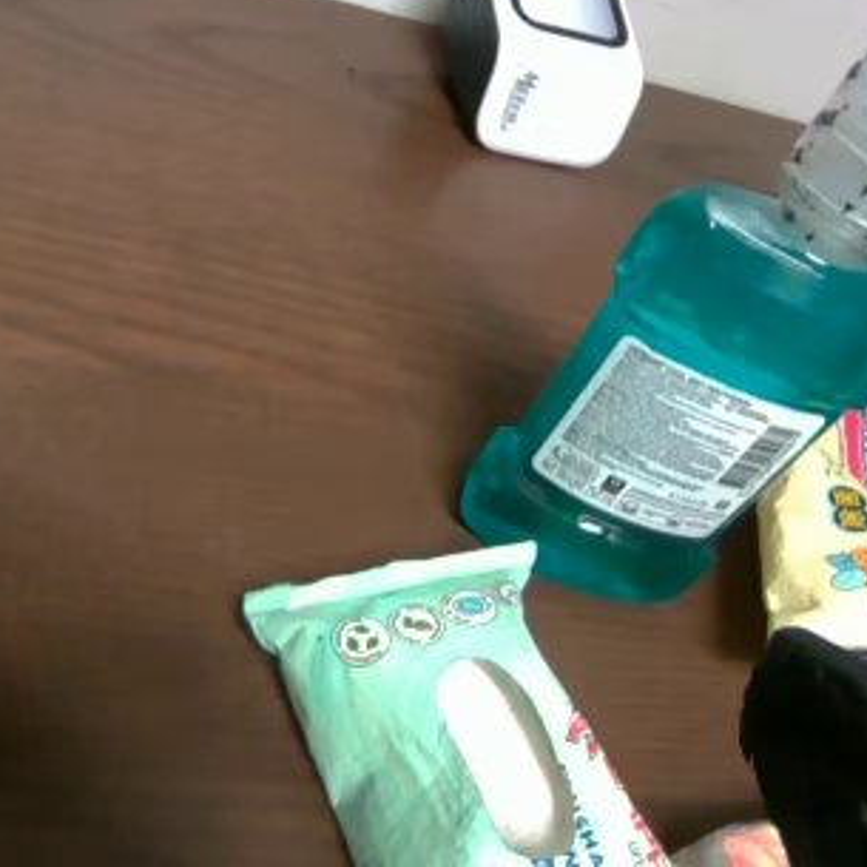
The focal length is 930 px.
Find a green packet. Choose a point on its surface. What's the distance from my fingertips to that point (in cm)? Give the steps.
Where the fingertips would meet: at (288, 682), depth ≈ 9.5 cm
Green packet: at (470, 780), depth ≈ 20.3 cm
Ahead = object depth - fingertip depth = 20.3 - 9.5 = 10.8 cm
Right of the fingertips ≈ 3.9 cm
Down from the fingertips ≈ 6.0 cm
Distance = √(ahead² + right² + down²) = √(10.8² + 3.9² + 6.0²) = 13.0 cm
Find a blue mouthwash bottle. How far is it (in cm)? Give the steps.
Location: (760, 328)
Opposite edges: (658, 209), (857, 404)
Apparent size = √((857 - 658)² + (404 - 209)²) = 279 px
Real size ≈ 7.1 cm
Distance = focal length · real size / apparent size = 930 · 7.1 / 279 = 23.7 cm
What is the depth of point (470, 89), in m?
0.493
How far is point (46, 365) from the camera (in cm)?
29.9
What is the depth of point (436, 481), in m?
0.314
